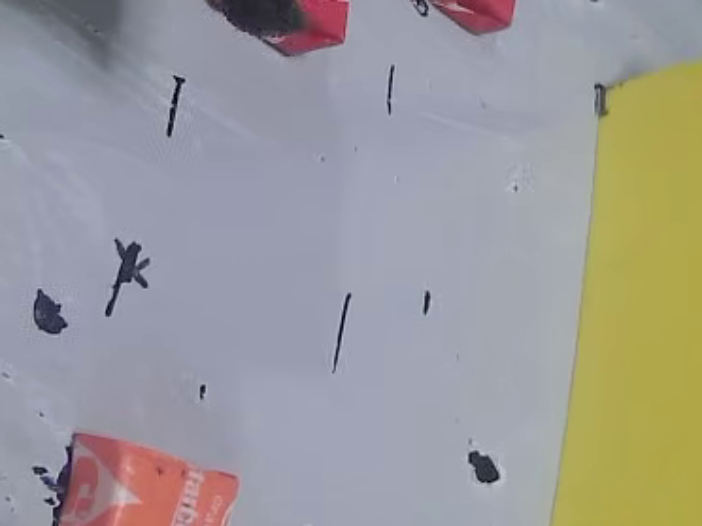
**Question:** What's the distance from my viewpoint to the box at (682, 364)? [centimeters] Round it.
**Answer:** approximately 30cm

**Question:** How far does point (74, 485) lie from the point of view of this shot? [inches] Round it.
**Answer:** approximately 6in

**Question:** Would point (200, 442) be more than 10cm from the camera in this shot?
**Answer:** yes

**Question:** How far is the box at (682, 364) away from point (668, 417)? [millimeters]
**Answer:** approximately 31mm

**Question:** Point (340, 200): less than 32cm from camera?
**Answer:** yes

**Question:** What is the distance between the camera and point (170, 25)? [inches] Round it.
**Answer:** approximately 6in

